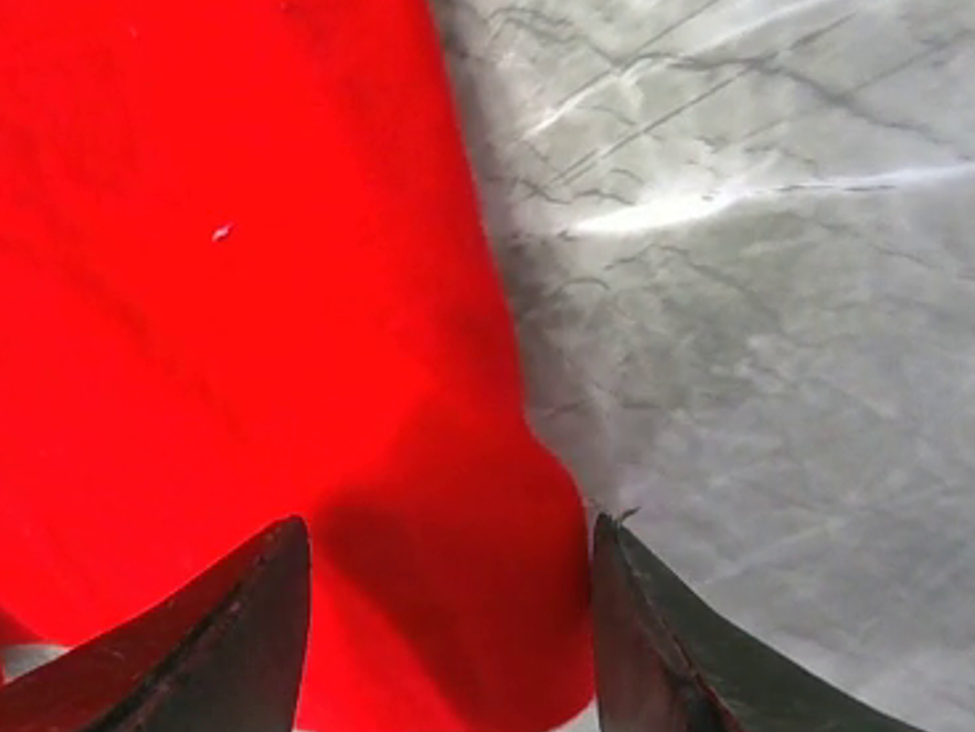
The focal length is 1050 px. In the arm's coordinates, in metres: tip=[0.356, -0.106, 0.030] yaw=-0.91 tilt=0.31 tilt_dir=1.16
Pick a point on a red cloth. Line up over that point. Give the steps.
Red cloth: pixel (51, 261)
Spot straight below the gripper: (452, 515)
Gap right in the picture ~ -0.058 m
Gap up in the picture ~ 0.035 m
Picture right, in the arm's axes = (cos(yaw), sin(yaw)) = (cos(-0.91), sin(-0.91)) = (0.614, -0.790)
Picture up, in the arm's axes = (-sin(yaw), cos(yaw)) = (0.790, 0.614)
Move = gap right * picture right + gap up * picture up = -0.058 * (0.614, -0.790) + 0.035 * (0.790, 0.614) = (-0.008, 0.067) m
New position = tip + move = (0.356, -0.106) + (-0.008, 0.067) = (0.348, -0.039) m
Distance to move = sqrt((-0.008)**2 + 0.067**2) = 0.067 m
Lined up to begin with (within 0.02 m)? 0.067 >= 0.02, so no
